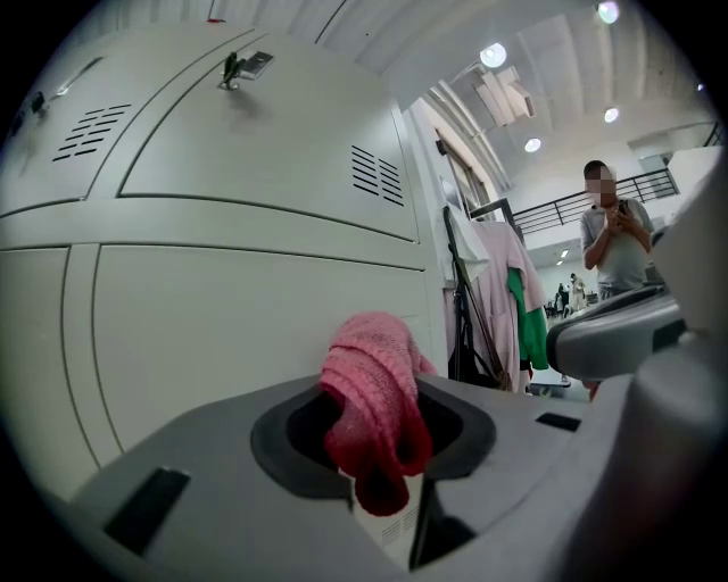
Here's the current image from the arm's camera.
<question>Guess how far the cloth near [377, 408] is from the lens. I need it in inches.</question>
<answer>2.5 in, roughly.</answer>
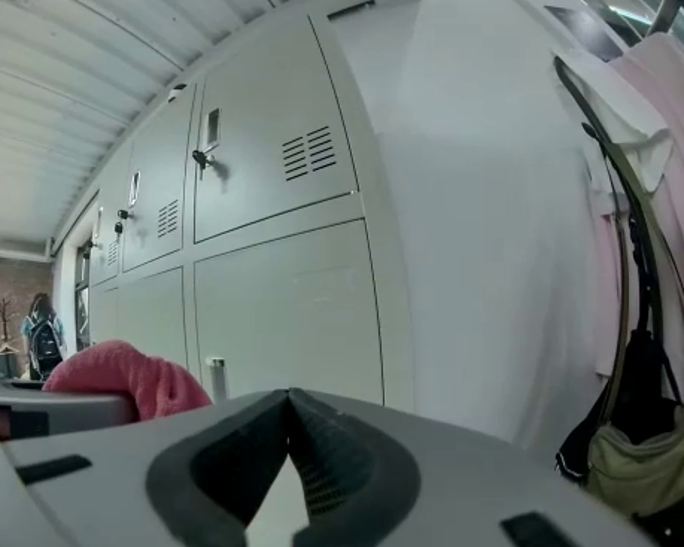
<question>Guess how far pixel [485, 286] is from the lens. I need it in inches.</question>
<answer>10.0 in, roughly.</answer>
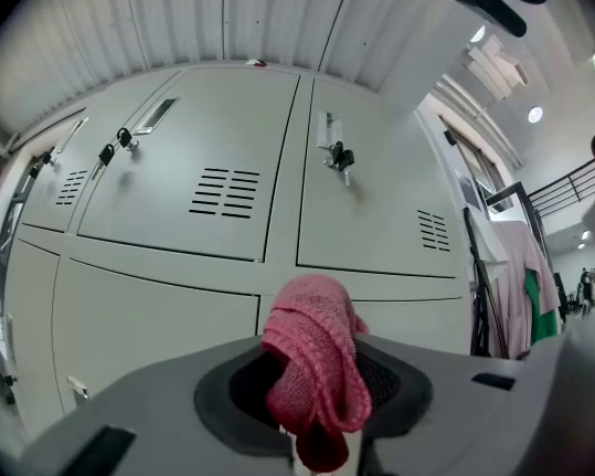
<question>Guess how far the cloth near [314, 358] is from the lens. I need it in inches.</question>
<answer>2.4 in, roughly.</answer>
